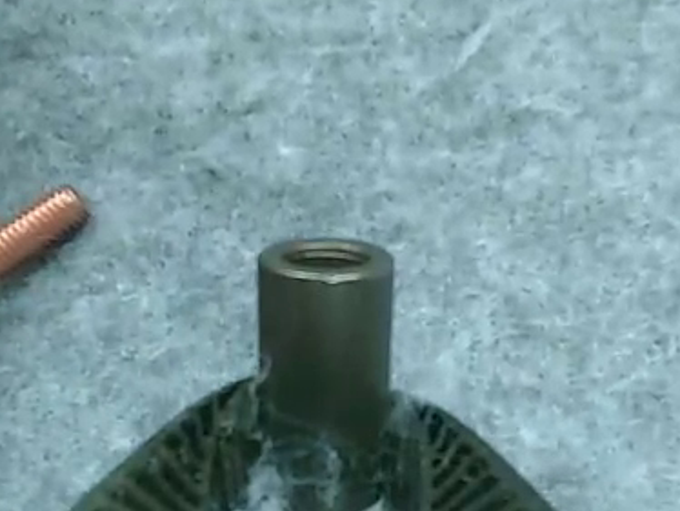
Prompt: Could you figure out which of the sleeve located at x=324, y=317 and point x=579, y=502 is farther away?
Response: Farther: point x=579, y=502

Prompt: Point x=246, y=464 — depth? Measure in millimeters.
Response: It's about 113 millimeters away.

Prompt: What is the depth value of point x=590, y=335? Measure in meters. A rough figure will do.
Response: Its depth is about 0.15 meters.

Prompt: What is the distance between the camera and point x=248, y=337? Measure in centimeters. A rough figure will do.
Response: I'd estimate 16 centimeters.

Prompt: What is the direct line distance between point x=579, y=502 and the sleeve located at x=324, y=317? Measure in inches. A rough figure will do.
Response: 3 inches or so.

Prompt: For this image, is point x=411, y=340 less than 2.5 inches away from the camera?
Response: No.

